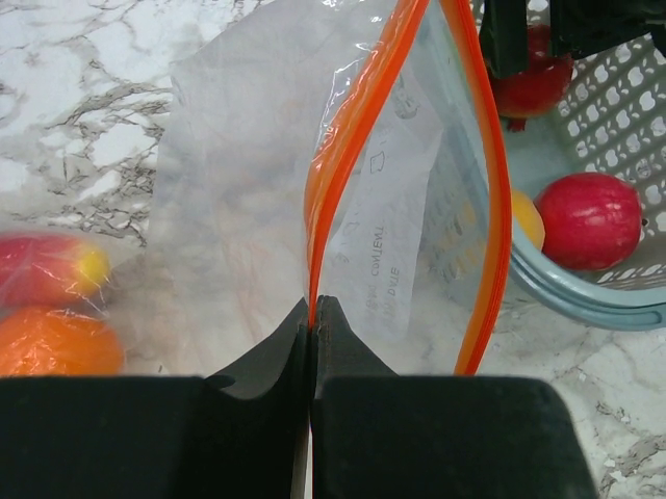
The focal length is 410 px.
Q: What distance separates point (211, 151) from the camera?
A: 377 mm
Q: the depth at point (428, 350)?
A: 339 mm
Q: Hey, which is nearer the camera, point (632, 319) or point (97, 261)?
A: Point (632, 319)
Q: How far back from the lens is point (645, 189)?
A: 314 mm
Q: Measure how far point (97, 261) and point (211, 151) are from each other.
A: 144 mm
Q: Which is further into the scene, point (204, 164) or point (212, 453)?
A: Point (204, 164)
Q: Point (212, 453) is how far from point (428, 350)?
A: 321 mm
